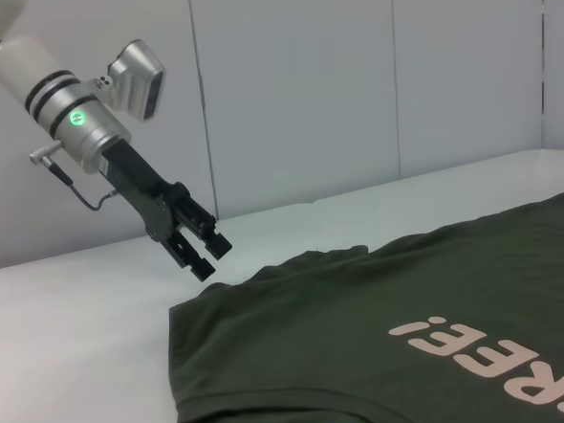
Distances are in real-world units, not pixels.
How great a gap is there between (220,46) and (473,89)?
54.3 centimetres

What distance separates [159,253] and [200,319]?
0.282 meters

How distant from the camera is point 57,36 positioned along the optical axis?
788 millimetres

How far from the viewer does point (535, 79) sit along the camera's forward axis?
1234 mm

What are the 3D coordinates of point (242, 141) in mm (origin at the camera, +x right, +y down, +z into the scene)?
(-65, -115, 942)

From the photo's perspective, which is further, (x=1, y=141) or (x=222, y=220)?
(x=222, y=220)

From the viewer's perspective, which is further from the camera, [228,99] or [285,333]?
[228,99]

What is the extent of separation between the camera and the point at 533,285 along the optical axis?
20.52 inches

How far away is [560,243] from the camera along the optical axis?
62.9 cm

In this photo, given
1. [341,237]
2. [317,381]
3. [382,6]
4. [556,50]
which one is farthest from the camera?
[556,50]

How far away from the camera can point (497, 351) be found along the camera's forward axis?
16.22 inches

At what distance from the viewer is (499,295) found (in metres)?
0.507

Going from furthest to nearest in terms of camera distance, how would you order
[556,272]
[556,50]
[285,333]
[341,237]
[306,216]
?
[556,50] > [306,216] > [341,237] > [556,272] > [285,333]

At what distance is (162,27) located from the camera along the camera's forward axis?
851mm

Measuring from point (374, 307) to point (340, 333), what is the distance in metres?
0.058

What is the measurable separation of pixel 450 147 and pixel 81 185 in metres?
0.706

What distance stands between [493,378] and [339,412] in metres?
0.106

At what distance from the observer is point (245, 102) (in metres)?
0.933

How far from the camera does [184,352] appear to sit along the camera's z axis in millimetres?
451

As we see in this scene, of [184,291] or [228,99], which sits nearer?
[184,291]

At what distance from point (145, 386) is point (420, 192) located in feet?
2.151

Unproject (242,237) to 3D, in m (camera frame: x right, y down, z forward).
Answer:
(-0.055, 0.036, 0.797)

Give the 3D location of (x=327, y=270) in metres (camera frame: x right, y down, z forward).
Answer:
(0.046, 0.059, 0.585)
